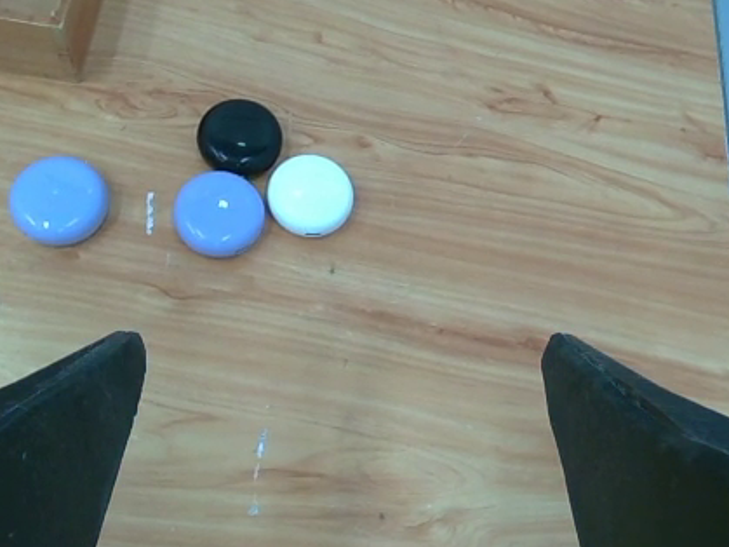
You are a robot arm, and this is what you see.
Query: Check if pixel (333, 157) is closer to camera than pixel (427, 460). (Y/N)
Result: N
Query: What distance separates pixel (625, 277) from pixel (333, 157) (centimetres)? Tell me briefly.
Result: The vector from pixel (625, 277) to pixel (333, 157) has a length of 19.9 cm.
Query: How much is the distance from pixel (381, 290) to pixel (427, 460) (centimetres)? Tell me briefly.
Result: Measured in 3D, the distance from pixel (381, 290) to pixel (427, 460) is 9.8 cm.
